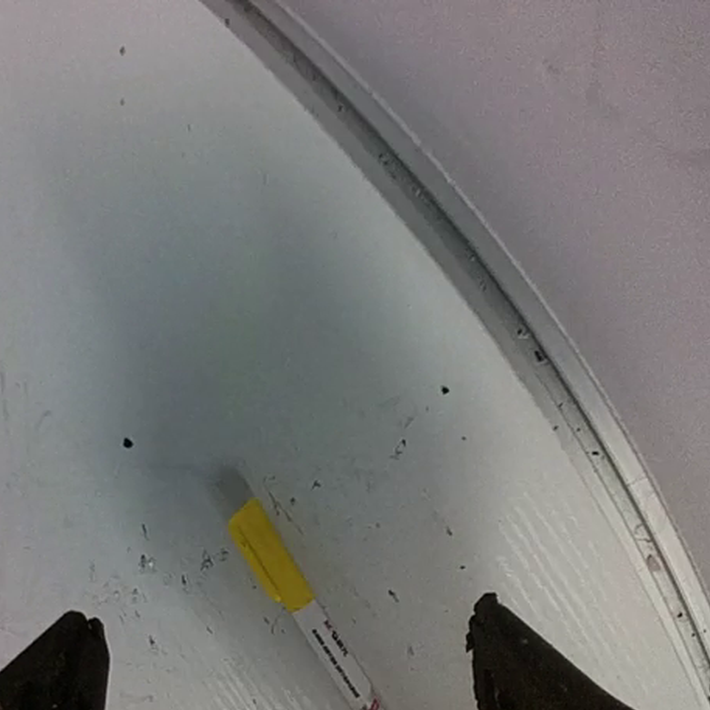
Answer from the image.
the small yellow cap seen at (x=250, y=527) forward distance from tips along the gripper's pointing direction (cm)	8.4
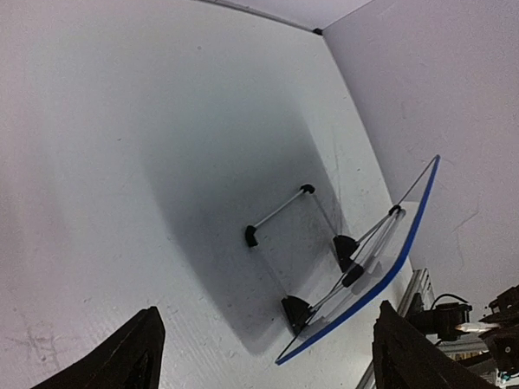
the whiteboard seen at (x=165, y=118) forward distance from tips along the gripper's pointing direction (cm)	24.2
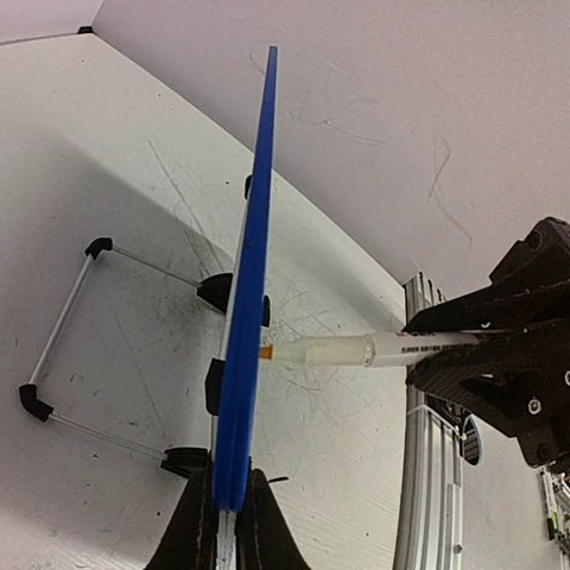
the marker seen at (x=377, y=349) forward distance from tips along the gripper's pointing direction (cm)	2.5
